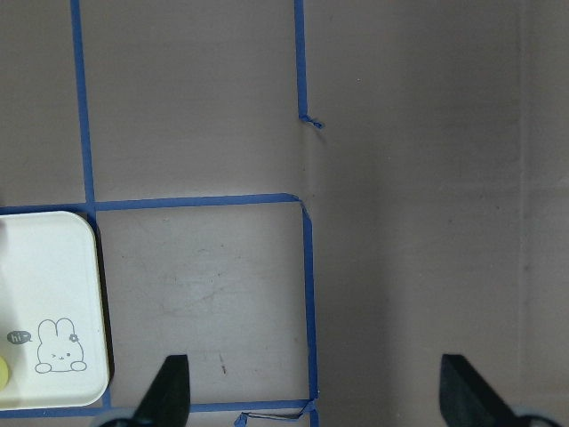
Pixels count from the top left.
Euclidean distance, fingertips → the bunny drawing (inches)? Tell me briefly. -> Around 16.7 inches to the bunny drawing.
